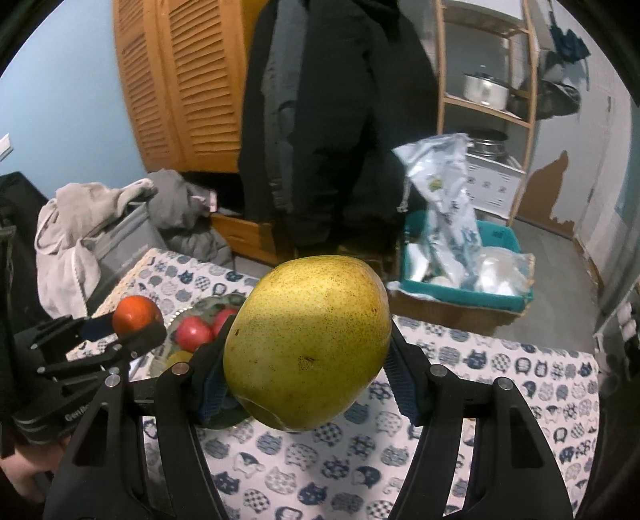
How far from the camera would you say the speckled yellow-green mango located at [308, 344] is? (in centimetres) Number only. 6.7
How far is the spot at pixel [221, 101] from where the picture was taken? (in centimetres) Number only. 60.6
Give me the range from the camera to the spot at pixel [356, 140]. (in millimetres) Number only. 486
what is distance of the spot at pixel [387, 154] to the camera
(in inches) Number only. 19.9
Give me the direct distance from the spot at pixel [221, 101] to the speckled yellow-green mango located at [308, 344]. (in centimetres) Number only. 78.4
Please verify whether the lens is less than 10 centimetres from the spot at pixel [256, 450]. no
